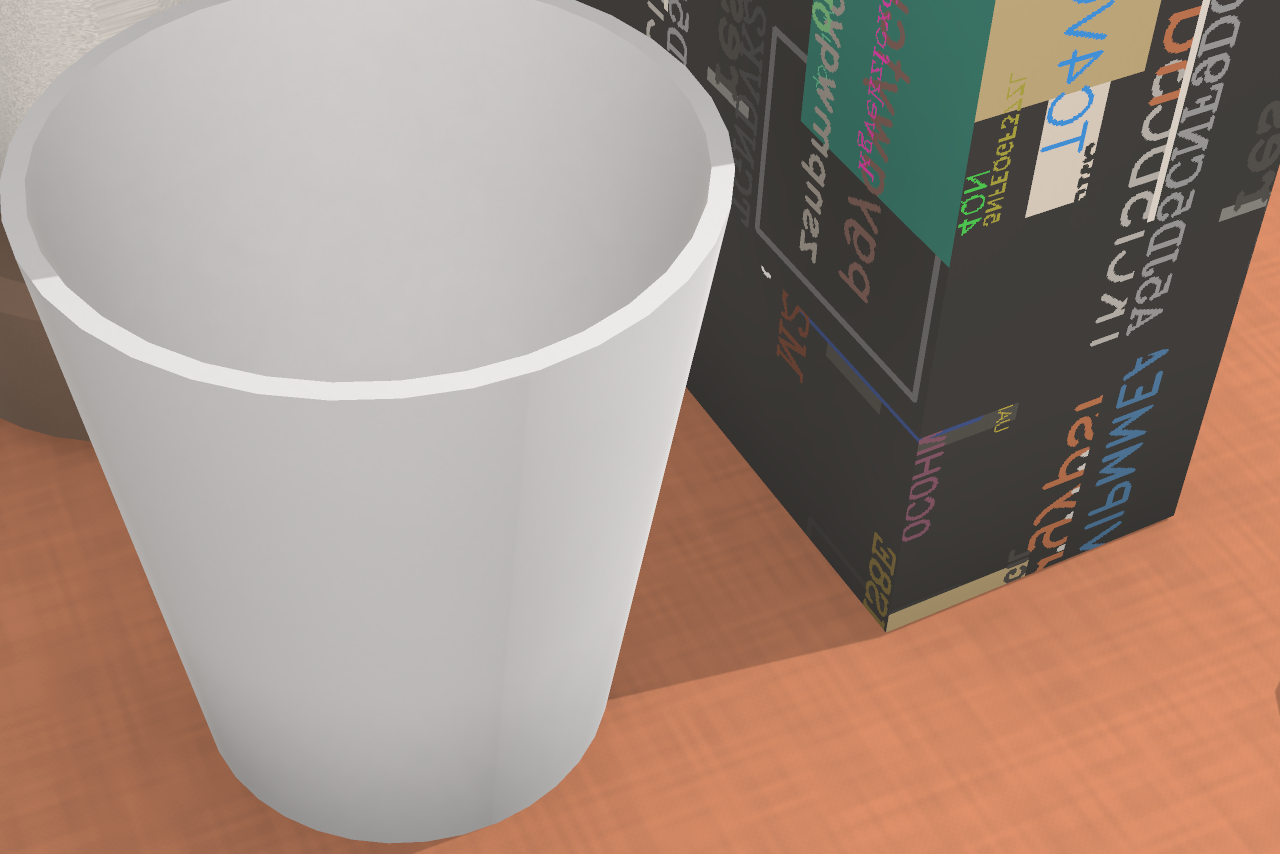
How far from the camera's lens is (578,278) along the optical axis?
30.6cm

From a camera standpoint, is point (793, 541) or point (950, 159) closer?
point (950, 159)

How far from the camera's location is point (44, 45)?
1.055ft

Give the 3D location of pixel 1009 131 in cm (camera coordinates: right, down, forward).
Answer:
(4.9, -3.9, 27.3)

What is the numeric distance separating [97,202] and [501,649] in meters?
0.081

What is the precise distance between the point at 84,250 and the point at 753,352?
121mm

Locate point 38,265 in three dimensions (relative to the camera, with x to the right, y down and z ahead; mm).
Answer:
(-71, -19, 240)

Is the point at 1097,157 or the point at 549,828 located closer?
the point at 1097,157

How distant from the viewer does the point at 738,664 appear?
0.332 m

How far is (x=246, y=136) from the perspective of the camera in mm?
296

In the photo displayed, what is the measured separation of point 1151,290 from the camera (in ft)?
1.024

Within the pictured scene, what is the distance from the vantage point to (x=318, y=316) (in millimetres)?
318

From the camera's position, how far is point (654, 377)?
9.87 inches

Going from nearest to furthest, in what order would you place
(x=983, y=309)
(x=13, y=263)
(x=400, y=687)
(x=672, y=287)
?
(x=672, y=287), (x=400, y=687), (x=983, y=309), (x=13, y=263)

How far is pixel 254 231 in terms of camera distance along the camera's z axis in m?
0.305

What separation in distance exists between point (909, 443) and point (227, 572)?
108 mm

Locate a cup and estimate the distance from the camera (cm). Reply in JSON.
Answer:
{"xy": [380, 241], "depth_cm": 31.4}

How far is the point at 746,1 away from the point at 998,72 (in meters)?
0.061
